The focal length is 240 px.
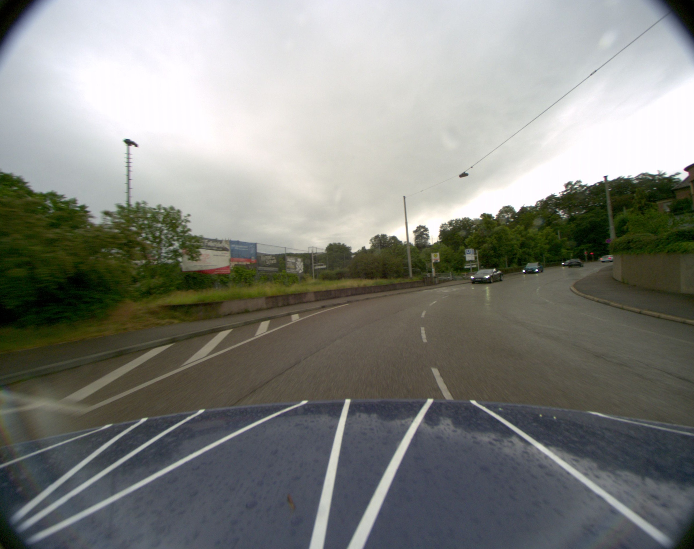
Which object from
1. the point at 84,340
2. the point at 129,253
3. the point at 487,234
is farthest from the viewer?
the point at 487,234

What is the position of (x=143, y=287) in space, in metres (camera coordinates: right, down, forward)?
(-11.10, 0.56, 13.19)

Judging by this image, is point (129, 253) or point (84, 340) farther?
point (129, 253)

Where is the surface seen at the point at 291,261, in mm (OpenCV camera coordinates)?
(-6664, -1855, 28442)

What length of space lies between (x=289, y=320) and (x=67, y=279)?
559 cm

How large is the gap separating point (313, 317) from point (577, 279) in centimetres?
2452

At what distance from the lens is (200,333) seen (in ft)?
21.5

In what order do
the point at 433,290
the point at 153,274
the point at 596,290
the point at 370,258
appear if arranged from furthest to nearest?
the point at 370,258
the point at 433,290
the point at 153,274
the point at 596,290

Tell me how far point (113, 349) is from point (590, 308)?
15.6 metres

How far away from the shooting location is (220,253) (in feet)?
68.2

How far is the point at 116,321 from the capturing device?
6978 mm

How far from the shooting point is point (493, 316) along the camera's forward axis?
903 cm

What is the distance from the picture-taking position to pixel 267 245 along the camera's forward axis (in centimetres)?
2548

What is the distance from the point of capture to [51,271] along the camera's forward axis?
5904 millimetres

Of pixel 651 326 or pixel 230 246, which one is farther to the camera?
pixel 230 246

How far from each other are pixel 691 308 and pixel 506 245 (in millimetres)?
34216

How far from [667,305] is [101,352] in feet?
56.3

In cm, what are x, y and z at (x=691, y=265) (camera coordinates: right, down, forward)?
(1347, -45, 956)

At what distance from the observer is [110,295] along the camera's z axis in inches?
276

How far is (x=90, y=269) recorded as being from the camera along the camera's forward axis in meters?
6.14

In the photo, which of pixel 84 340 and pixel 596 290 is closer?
pixel 84 340

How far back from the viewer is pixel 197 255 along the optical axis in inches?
660

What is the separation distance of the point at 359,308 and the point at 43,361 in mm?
9352
